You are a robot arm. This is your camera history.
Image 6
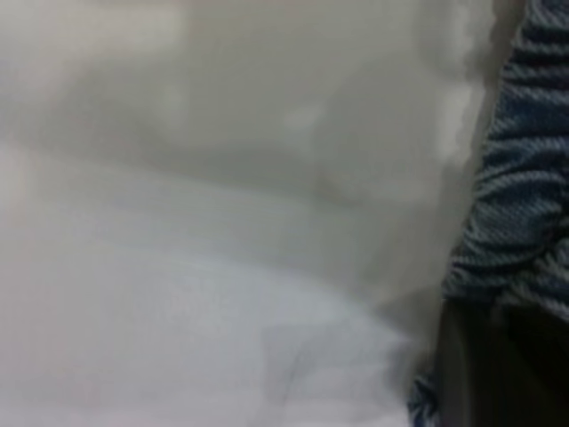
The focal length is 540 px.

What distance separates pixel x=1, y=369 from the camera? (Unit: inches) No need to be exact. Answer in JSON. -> {"answer_in": 5}
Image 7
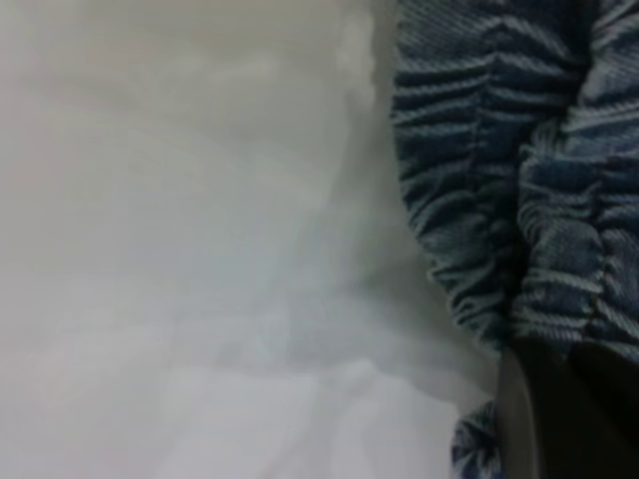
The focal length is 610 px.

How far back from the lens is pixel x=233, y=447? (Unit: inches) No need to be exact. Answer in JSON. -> {"answer_in": 6}
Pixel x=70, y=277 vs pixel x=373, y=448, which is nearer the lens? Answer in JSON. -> {"answer": "pixel x=70, y=277"}
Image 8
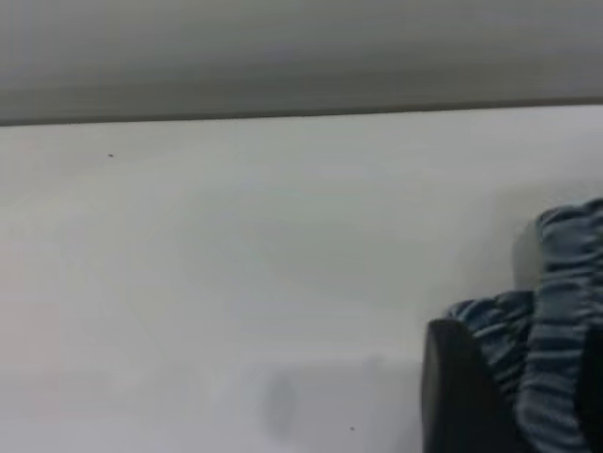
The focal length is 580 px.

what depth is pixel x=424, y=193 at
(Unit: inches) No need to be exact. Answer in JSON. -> {"answer_in": 10}
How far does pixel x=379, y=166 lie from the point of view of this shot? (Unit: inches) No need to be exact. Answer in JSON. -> {"answer_in": 10}
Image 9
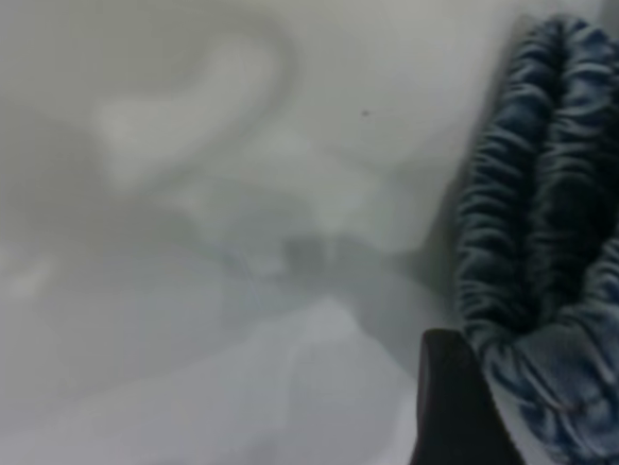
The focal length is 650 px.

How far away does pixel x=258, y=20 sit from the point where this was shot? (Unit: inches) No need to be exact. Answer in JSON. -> {"answer_in": 5}
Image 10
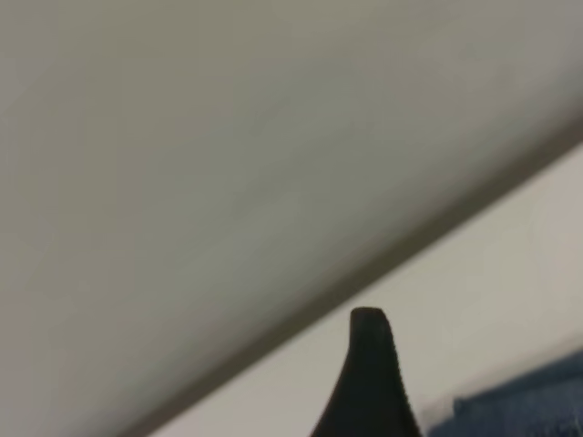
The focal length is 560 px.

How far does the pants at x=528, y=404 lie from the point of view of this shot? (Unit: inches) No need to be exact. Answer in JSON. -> {"answer_in": 20}
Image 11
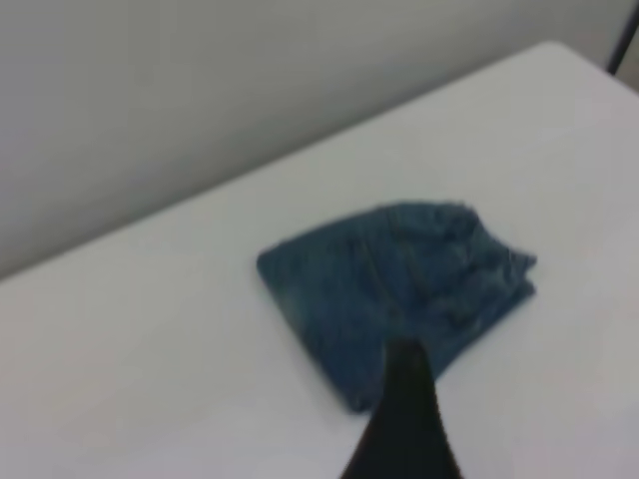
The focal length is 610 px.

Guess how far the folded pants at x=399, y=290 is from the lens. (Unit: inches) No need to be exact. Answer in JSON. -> {"answer_in": 28}
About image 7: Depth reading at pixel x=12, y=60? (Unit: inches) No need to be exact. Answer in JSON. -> {"answer_in": 4}
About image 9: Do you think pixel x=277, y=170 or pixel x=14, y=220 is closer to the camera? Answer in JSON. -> {"answer": "pixel x=14, y=220"}
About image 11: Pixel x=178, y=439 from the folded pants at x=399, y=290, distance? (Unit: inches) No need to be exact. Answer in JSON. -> {"answer_in": 11}
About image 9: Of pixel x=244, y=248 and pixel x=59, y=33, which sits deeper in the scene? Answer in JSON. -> {"answer": "pixel x=244, y=248"}
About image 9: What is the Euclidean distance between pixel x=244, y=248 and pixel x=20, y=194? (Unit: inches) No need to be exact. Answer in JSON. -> {"answer_in": 2}
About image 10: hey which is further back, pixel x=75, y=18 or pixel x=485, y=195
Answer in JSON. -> {"answer": "pixel x=485, y=195"}
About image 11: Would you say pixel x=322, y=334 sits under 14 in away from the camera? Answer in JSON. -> {"answer": false}
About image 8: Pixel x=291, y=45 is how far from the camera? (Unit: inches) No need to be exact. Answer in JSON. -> {"answer_in": 12}
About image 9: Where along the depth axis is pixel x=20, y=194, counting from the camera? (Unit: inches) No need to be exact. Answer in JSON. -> {"answer_in": 5}
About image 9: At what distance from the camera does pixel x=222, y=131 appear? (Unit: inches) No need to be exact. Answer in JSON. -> {"answer_in": 5}
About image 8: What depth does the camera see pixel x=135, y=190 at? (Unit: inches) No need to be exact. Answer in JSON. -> {"answer_in": 11}
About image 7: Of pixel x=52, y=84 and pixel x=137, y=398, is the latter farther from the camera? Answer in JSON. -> {"answer": true}
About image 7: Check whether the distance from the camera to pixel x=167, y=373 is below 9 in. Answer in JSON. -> {"answer": true}
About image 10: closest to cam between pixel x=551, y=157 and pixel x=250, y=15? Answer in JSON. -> {"answer": "pixel x=250, y=15"}
